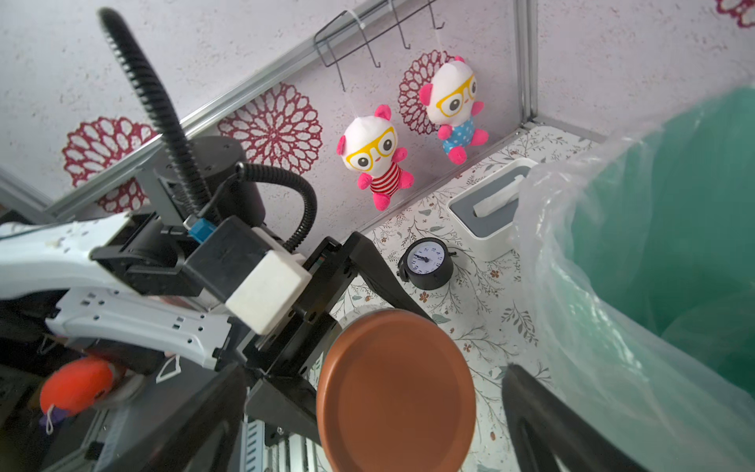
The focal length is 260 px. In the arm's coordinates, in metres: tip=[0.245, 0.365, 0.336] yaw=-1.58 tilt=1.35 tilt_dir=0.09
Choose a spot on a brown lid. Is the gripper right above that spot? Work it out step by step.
Brown lid: pixel (396, 387)
Going straight down, the gripper lands at: (426, 431)
Error right in the picture ≈ -0.008 m
Error up in the picture ≈ 0.015 m
Picture right, in the arm's axes = (cos(yaw), sin(yaw)) = (cos(-1.58), sin(-1.58)) = (-0.009, -1.000)
Picture up, in the arm's axes = (-sin(yaw), cos(yaw)) = (1.000, -0.009)
Move = error right × picture right + error up × picture up = -0.008 × (-0.009, -1.000) + 0.015 × (1.000, -0.009) = (0.015, 0.008) m
Target = tip + move = (0.245, 0.365) + (0.015, 0.008) = (0.260, 0.373) m
Distance to move = √(0.015² + 0.008²) = 0.017 m
Lined up (within 0.02 m)? 0.017 < 0.02, so yes
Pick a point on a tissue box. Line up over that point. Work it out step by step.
Tissue box: pixel (483, 233)
Going straight down, the gripper lands at: (426, 431)
Error right in the picture ≈ 0.088 m
Error up in the picture ≈ 0.298 m
Picture right, in the arm's axes = (cos(yaw), sin(yaw)) = (cos(-1.58), sin(-1.58)) = (-0.009, -1.000)
Picture up, in the arm's axes = (-sin(yaw), cos(yaw)) = (1.000, -0.009)
Move = error right × picture right + error up × picture up = 0.088 × (-0.009, -1.000) + 0.298 × (1.000, -0.009) = (0.297, -0.091) m
Target = tip + move = (0.245, 0.365) + (0.297, -0.091) = (0.542, 0.274) m
Distance to move = √(0.297² + (-0.091)²) = 0.311 m
Lined up already (within 0.02 m)? 0.311 ≥ 0.02, so no
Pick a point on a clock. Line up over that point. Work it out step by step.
Clock: pixel (426, 264)
Going straight down, the gripper lands at: (426, 431)
Error right in the picture ≈ -0.022 m
Error up in the picture ≈ 0.292 m
Picture right, in the arm's axes = (cos(yaw), sin(yaw)) = (cos(-1.58), sin(-1.58)) = (-0.009, -1.000)
Picture up, in the arm's axes = (-sin(yaw), cos(yaw)) = (1.000, -0.009)
Move = error right × picture right + error up × picture up = -0.022 × (-0.009, -1.000) + 0.292 × (1.000, -0.009) = (0.292, 0.019) m
Target = tip + move = (0.245, 0.365) + (0.292, 0.019) = (0.537, 0.384) m
Distance to move = √(0.292² + 0.019²) = 0.293 m
Lined up already (within 0.02 m)? 0.293 ≥ 0.02, so no
